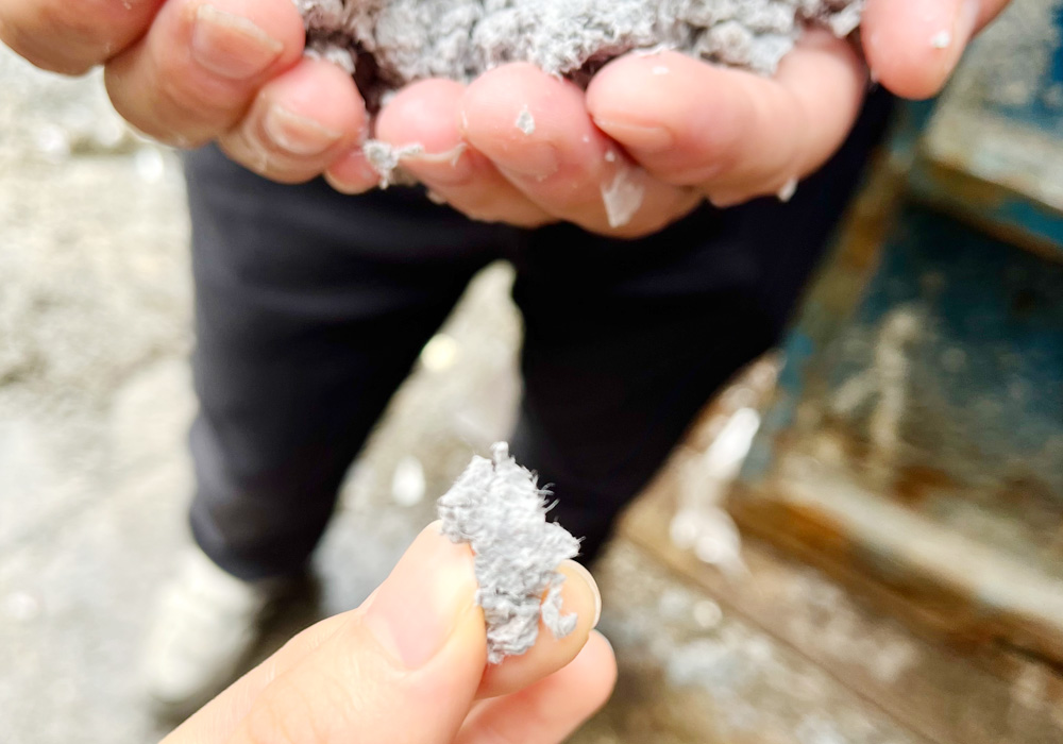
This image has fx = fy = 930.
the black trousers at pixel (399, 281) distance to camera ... 651mm.
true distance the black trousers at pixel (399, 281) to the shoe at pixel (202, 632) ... 412mm.
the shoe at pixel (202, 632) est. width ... 96mm.
